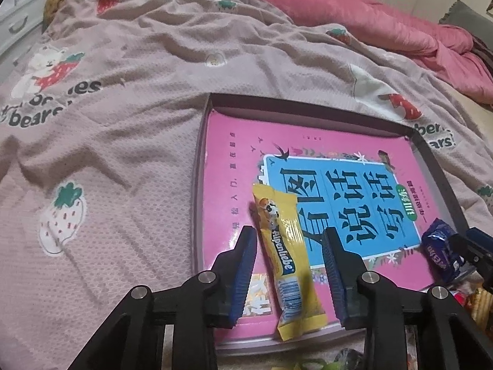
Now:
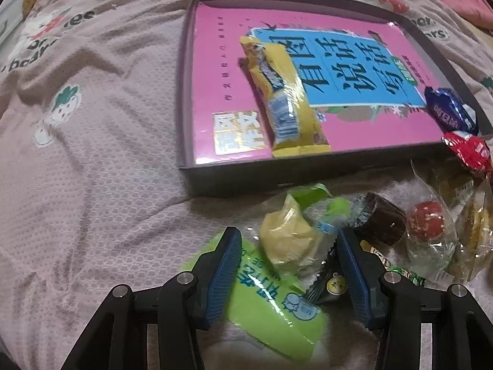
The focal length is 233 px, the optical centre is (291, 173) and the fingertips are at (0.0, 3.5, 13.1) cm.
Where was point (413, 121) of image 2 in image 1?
[405, 267]
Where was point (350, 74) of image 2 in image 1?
[355, 222]
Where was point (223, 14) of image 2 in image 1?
[235, 129]
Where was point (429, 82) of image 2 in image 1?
[428, 211]
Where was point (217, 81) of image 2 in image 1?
[227, 234]
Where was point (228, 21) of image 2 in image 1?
[240, 141]
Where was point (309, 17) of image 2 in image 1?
[322, 136]
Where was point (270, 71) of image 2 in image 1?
[281, 245]
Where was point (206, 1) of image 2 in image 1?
[219, 107]
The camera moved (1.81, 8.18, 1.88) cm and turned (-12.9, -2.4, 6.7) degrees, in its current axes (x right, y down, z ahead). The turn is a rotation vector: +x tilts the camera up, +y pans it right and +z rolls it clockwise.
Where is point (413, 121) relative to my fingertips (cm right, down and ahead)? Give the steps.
Match in image 1: (405, 267)
Lens distortion: too large to triangulate
Depth by eye ≈ 19.1 cm
Right of the camera ≈ 11.3 cm
Down from the camera ≈ -4.9 cm
From the fingertips = (right, down, depth) - fingertips = (11.3, -4.9, 19.1) - (0.0, 3.5, 13.1) = (11.3, -8.4, 6.0) cm
Between the fingers? no
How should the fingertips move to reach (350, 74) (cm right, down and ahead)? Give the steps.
Match in image 1: (355, 222)
Lens distortion: too large to triangulate
Depth by eye ≈ 19.7 cm
Right of the camera ≈ 5.4 cm
Down from the camera ≈ -9.1 cm
From the fingertips = (right, down, depth) - fingertips = (5.4, -9.1, 19.7) - (0.0, 3.5, 13.1) = (5.4, -12.6, 6.6) cm
Between the fingers? no
